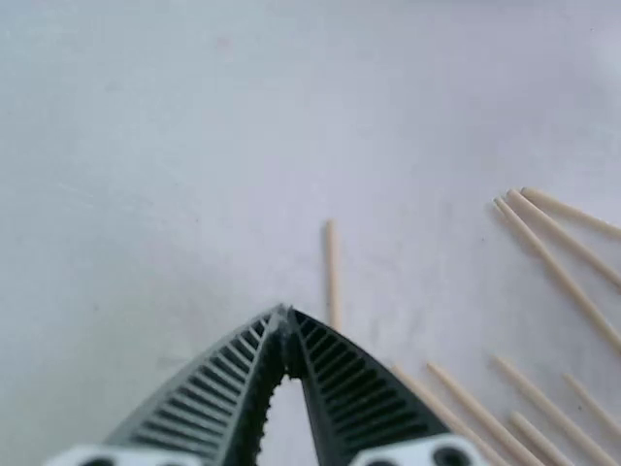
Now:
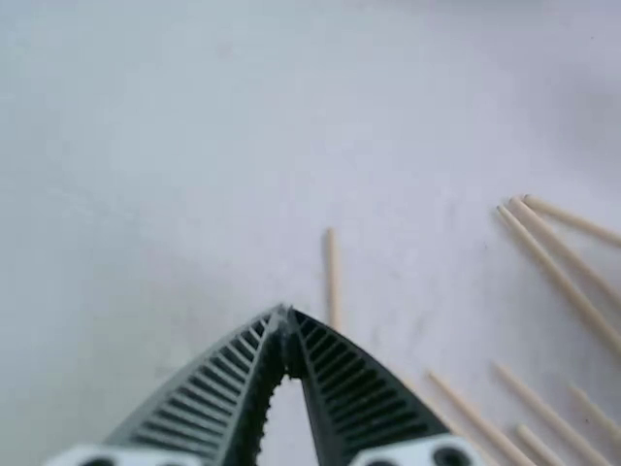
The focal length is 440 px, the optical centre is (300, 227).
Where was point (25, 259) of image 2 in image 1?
[30, 254]
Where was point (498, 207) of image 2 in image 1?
[495, 199]
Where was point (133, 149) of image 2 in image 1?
[135, 144]
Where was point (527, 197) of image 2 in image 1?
[525, 190]
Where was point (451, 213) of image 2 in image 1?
[449, 206]
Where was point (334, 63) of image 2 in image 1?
[333, 57]
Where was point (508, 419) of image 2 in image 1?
[504, 407]
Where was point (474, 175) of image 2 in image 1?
[473, 168]
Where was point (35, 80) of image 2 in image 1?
[37, 76]
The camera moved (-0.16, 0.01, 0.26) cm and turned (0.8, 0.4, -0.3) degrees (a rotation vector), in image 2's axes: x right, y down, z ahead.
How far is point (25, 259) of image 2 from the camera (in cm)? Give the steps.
In image 1: (30, 254)
Lens distortion: small
Corrected for the turn = (30, 254) rotated by (-0.8, -0.4, 0.3) degrees = (25, 259)
Shift in x = 25 - 25 = 0 px, too small to triangulate
Depth ≈ 21.0 cm
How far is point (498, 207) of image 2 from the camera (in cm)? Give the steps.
In image 1: (495, 199)
Lens distortion: small
Corrected for the turn = (495, 199) rotated by (-0.8, -0.4, 0.3) degrees = (491, 206)
Shift in x = 491 - 498 = -7 px, too small to triangulate
Depth ≈ 20.9 cm
